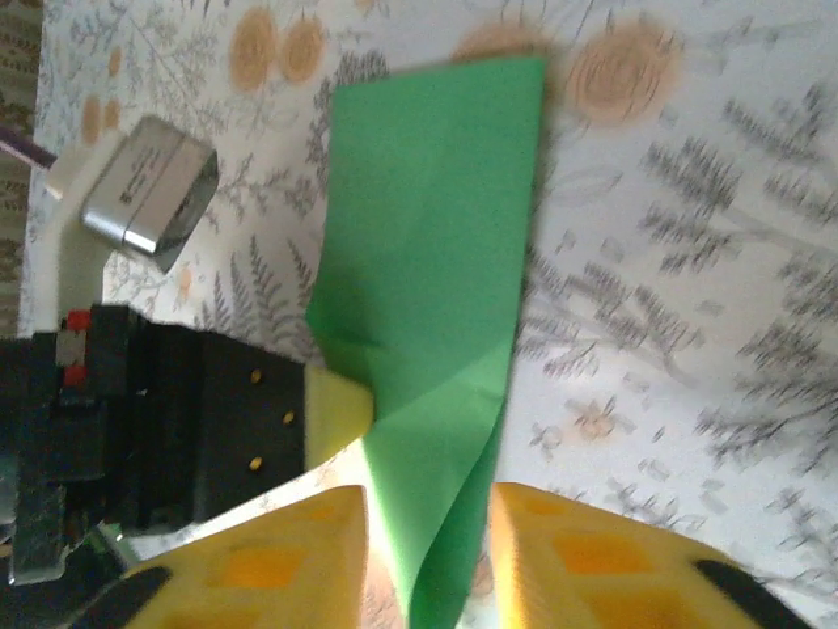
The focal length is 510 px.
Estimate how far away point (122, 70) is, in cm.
35.0
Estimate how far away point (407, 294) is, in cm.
18.9
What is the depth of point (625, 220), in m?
0.140
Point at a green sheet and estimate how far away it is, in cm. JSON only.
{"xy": [414, 307], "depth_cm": 18.7}
